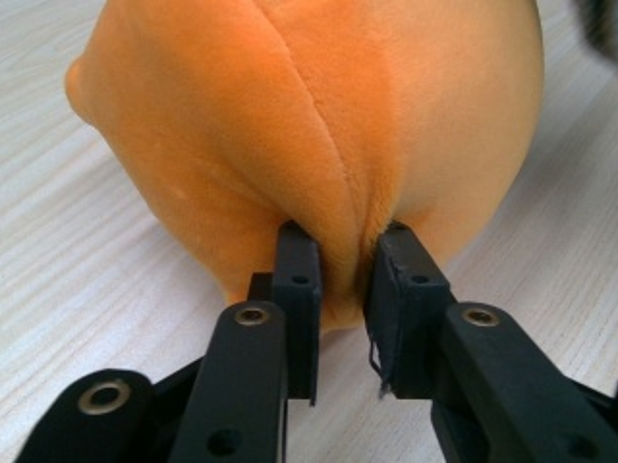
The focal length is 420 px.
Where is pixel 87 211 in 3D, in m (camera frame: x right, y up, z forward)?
(-0.092, 0.008, 0.174)

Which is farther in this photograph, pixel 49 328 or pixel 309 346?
pixel 49 328

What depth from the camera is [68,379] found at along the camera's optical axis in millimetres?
136

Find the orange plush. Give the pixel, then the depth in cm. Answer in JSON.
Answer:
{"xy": [321, 124], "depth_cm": 7.8}

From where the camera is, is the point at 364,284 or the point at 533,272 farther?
the point at 533,272

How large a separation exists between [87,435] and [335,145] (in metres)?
0.060

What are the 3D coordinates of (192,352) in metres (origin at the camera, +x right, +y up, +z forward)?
(-0.040, -0.041, 0.142)

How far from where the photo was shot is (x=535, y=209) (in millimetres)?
178

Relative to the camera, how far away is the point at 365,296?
96mm

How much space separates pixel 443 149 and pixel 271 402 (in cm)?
6.8

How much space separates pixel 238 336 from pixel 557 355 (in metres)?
0.127

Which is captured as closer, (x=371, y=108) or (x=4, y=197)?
(x=371, y=108)

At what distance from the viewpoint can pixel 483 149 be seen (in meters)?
0.109

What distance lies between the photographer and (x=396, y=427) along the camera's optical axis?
0.428 ft

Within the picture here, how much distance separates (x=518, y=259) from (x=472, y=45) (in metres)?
0.095

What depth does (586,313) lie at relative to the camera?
0.152 metres

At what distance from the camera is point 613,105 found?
0.215 m

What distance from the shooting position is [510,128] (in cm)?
11.9
